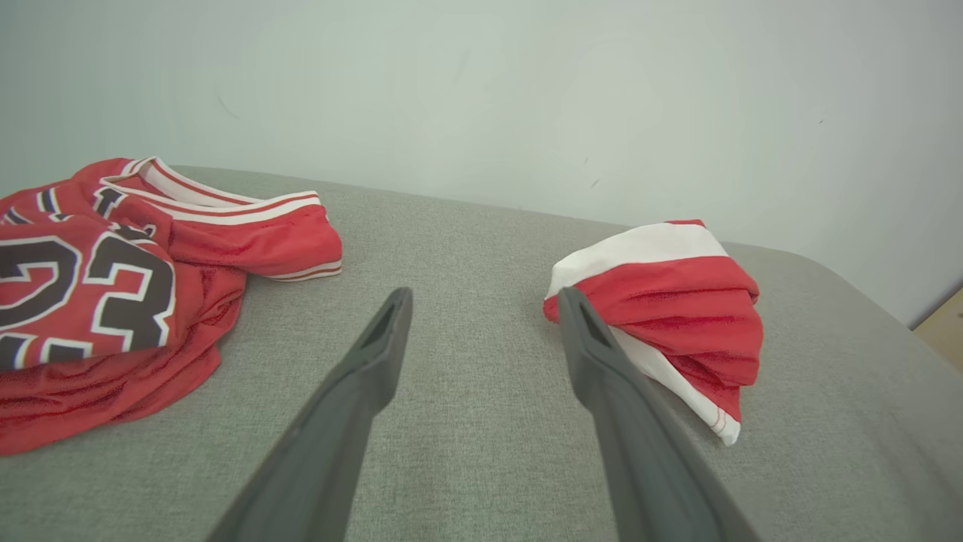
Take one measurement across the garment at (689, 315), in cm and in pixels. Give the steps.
Physical span ≈ 14.9 cm
Edges: (590, 246), (758, 364)
Span in pixels = √((758 - 590)² + (364 - 246)²) = 205 px
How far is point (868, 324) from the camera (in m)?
0.44
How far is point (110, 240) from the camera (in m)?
0.16
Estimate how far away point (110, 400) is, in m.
0.16
